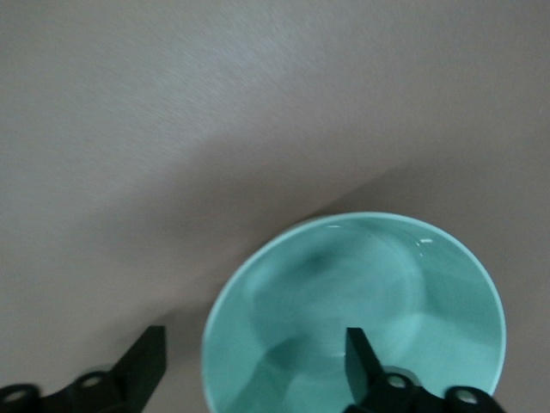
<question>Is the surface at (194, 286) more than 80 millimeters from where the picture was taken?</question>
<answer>yep</answer>
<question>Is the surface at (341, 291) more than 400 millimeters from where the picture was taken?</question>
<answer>nope</answer>
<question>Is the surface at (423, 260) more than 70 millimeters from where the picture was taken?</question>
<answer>yep</answer>
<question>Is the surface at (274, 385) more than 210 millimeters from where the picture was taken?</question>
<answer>nope</answer>
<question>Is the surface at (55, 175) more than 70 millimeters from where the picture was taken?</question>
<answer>yep</answer>
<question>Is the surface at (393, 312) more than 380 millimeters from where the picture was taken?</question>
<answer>nope</answer>
